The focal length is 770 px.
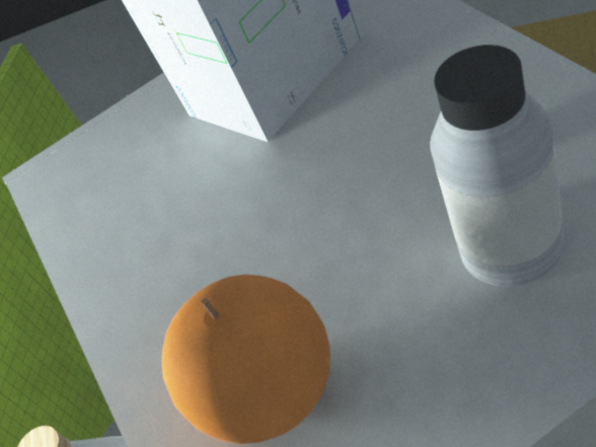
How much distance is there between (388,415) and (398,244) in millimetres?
86

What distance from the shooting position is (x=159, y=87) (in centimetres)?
50.8

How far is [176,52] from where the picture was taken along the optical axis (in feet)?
1.383

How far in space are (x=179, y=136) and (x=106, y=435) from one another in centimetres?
38.3

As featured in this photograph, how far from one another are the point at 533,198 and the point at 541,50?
6.10 inches

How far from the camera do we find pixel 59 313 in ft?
3.954

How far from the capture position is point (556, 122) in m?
0.373

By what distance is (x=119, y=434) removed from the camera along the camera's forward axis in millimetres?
726

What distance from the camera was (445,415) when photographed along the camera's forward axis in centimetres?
29.5

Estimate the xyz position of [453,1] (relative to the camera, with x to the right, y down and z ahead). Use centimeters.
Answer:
(9.3, -13.3, 46.2)

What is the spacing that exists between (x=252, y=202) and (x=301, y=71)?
0.277ft

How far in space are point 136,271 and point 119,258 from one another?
0.017m

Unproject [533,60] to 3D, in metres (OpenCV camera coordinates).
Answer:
(0.124, -0.086, 0.407)

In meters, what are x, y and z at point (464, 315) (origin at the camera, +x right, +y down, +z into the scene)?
(0.070, 0.039, 0.321)

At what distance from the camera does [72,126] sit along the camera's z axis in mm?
1308

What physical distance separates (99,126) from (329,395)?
269mm

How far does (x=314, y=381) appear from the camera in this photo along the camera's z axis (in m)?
0.287

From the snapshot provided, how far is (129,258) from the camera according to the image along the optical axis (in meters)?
0.412
